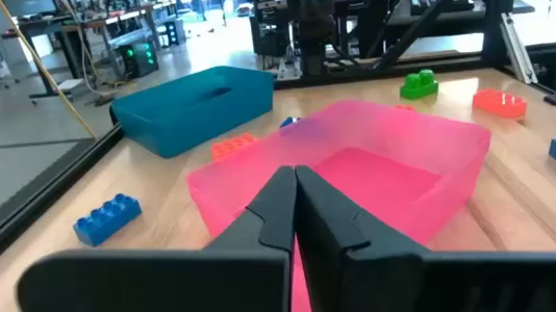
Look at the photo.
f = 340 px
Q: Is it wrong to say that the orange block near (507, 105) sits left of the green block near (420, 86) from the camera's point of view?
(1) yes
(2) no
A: 1
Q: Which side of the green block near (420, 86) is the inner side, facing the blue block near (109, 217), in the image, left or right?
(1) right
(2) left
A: 2
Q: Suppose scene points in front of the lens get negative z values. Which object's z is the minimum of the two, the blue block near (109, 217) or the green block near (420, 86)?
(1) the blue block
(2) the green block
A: 2
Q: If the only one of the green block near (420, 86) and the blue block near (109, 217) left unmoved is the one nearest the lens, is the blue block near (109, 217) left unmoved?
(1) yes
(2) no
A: 1
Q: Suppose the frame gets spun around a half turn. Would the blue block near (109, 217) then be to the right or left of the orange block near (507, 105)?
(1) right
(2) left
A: 1
